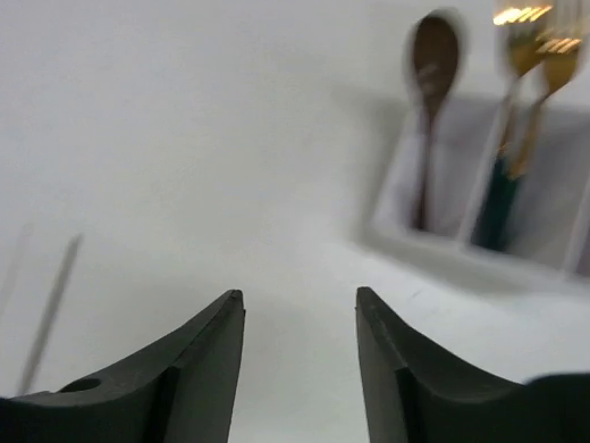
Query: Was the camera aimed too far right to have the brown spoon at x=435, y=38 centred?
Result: no
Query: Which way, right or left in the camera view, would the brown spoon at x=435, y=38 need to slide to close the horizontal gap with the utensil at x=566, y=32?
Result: right
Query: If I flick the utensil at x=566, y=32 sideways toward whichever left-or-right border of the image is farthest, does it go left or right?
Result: left
